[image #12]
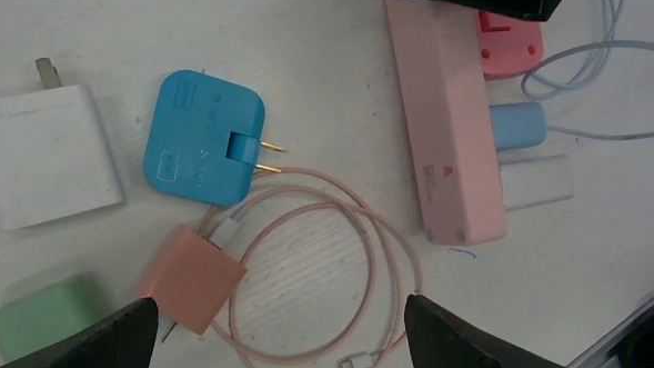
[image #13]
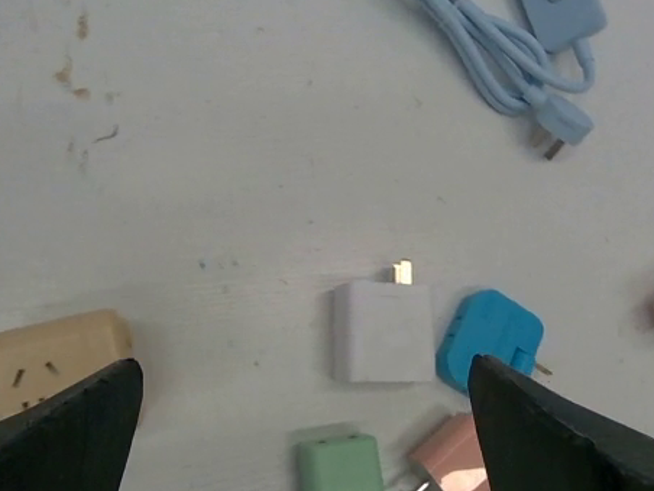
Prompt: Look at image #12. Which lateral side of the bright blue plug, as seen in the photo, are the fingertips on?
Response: right

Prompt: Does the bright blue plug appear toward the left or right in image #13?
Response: right

